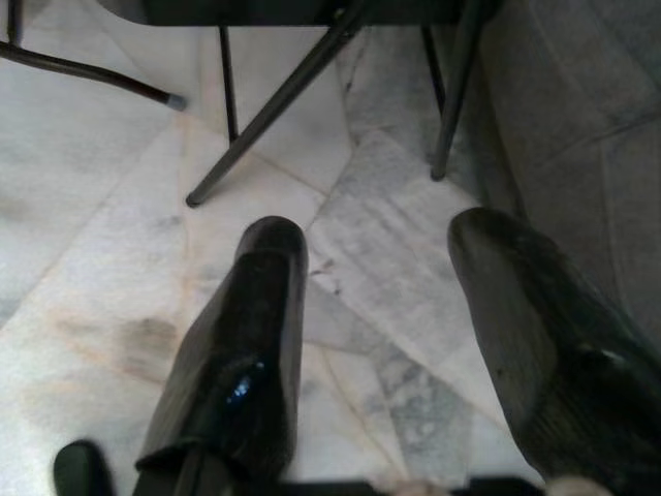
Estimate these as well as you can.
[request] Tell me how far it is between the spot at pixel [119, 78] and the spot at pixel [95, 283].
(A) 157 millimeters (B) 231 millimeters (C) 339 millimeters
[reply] C
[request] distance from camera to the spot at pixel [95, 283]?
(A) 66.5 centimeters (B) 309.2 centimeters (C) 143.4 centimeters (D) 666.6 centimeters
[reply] A
